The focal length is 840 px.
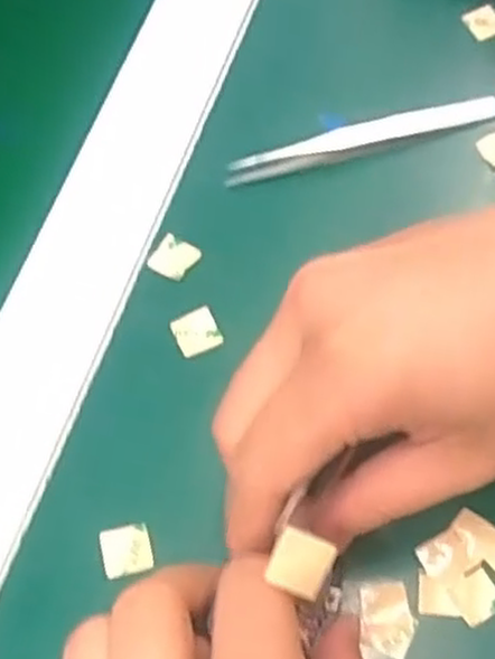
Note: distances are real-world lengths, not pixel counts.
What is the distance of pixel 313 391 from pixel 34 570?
128 mm

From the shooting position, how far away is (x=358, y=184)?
35.1cm

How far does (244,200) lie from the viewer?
1.144 ft

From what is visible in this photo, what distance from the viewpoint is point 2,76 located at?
435mm

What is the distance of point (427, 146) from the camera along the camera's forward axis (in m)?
0.35

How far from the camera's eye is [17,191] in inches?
16.05

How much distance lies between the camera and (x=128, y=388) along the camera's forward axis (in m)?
0.31

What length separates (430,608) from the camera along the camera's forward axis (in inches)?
10.19

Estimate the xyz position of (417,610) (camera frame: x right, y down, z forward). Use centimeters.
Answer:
(5.5, 9.1, 25.9)

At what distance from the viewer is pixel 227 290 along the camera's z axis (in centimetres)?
32.8

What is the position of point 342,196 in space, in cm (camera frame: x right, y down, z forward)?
(3.9, -5.1, 34.9)

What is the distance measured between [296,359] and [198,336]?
0.358ft

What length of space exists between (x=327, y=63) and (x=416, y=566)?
0.38 meters

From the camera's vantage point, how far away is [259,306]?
1.065 feet

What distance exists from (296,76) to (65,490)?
0.35m

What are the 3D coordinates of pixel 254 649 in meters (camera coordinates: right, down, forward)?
(0.001, 0.074, 0.186)
